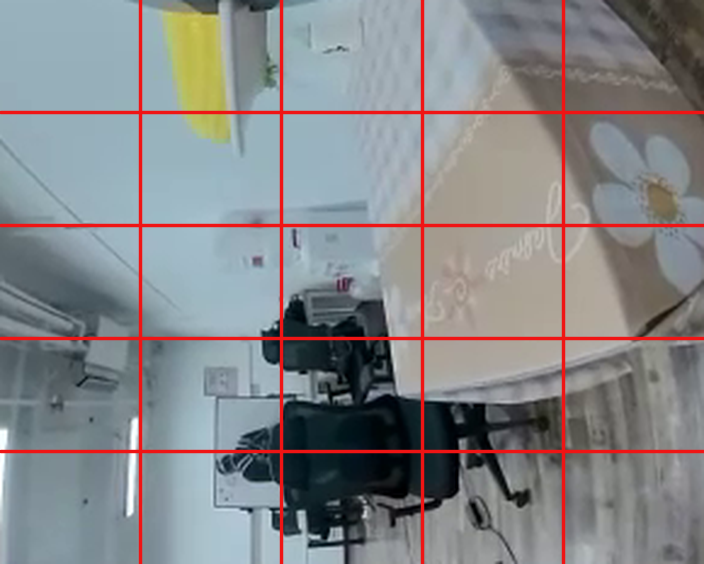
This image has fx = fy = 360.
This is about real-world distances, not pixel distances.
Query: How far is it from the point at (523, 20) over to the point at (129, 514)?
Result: around 5.5m
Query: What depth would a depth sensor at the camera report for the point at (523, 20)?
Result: around 0.4m
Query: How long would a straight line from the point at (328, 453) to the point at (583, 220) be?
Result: around 1.8m
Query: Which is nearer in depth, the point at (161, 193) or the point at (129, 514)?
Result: the point at (161, 193)
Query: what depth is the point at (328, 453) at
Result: around 1.8m
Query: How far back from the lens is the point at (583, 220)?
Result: around 0.3m
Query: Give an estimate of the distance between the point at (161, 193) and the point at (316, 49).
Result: around 1.2m
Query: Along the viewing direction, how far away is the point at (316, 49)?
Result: around 0.8m
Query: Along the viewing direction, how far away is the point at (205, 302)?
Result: around 3.6m
